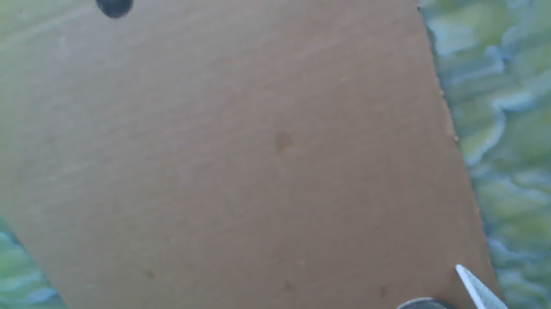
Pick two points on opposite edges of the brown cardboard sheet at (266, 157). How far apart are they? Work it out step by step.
True size ≈ 28.7 cm
Endpoints: (8, 220), (448, 113)
Size in pixels = sqrt((448 - 8)^2 + (220 - 113)^2) = 453 px
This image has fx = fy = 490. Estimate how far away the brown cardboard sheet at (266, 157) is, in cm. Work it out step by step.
Depth = focal length * true size / size in pixels = 490 * 28.7 / 453 = 31.0 cm
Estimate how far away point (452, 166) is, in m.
0.32
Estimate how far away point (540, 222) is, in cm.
35.3
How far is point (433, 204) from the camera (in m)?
0.33
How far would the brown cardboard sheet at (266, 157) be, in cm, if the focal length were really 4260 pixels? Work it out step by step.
Depth = focal length * true size / size in pixels = 4260 * 28.7 / 453 = 269.9 cm
